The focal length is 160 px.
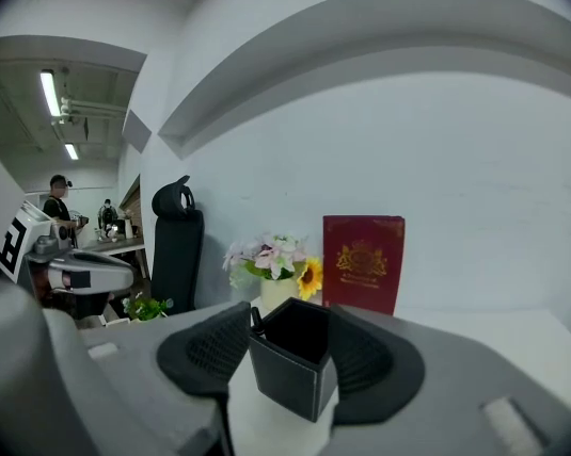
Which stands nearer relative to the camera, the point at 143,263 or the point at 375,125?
the point at 375,125

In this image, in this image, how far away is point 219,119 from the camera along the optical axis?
603 millimetres

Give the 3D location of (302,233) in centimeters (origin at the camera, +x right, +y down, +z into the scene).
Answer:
(4.8, 1.7, 45.0)

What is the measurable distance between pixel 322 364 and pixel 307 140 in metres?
0.462

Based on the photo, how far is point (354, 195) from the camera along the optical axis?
14.12 inches

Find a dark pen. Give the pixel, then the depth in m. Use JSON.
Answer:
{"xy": [256, 322], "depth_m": 0.160}

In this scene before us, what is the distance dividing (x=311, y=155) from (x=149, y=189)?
88.9 centimetres

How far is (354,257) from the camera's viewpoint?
0.292 m

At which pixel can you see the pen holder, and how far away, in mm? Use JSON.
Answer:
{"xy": [294, 363], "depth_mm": 115}

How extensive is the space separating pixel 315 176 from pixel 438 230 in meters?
0.318

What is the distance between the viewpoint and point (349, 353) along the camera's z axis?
0.073m

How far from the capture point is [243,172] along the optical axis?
1.807ft

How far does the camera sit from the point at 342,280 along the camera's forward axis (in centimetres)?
31.4

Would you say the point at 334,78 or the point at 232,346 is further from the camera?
the point at 334,78

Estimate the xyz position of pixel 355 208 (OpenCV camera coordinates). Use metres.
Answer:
(0.166, -0.046, 0.360)

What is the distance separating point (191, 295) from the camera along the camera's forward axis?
50.8 centimetres

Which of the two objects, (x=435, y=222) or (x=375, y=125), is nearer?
(x=435, y=222)

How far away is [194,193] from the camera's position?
77.5cm

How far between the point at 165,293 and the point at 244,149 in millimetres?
682
